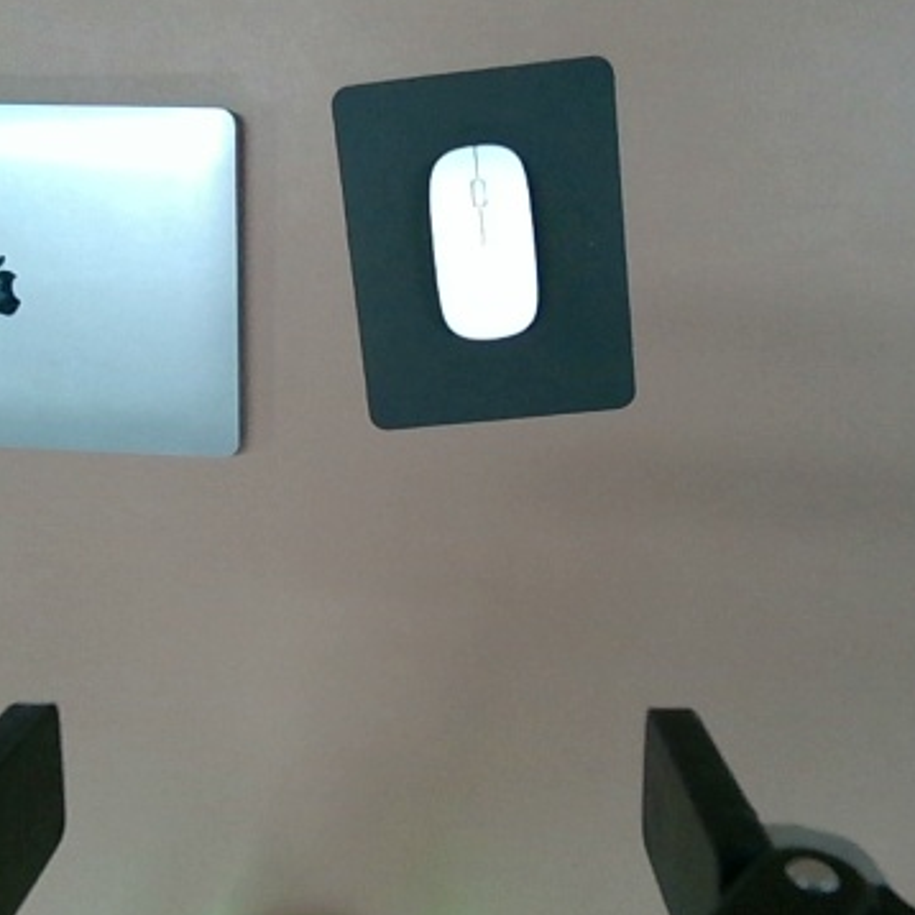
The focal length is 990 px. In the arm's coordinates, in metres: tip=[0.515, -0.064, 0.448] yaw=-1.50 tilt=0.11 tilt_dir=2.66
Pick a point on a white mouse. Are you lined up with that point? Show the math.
White mouse: at (484, 233)
Where the gripper would land: (439, 352)
Offset right in the picture ~ 0.027 m
Offset up in the picture ~ 0.073 m
Picture right, in the arm's axes = (cos(yaw), sin(yaw)) = (cos(-1.50), sin(-1.50)) = (0.071, -0.997)
Picture up, in the arm's axes = (-sin(yaw), cos(yaw)) = (0.997, 0.071)
Move = offset right * picture right + offset up * picture up = 0.027 * (0.071, -0.997) + 0.073 * (0.997, 0.071) = (0.075, -0.022) m
Goal = tip + move = (0.515, -0.064) + (0.075, -0.022) = (0.590, -0.086) m
Distance to move = sqrt(0.075**2 + (-0.022)**2) = 0.078 m
Lined up (within 0.02 m)? 0.078 >= 0.02, so no
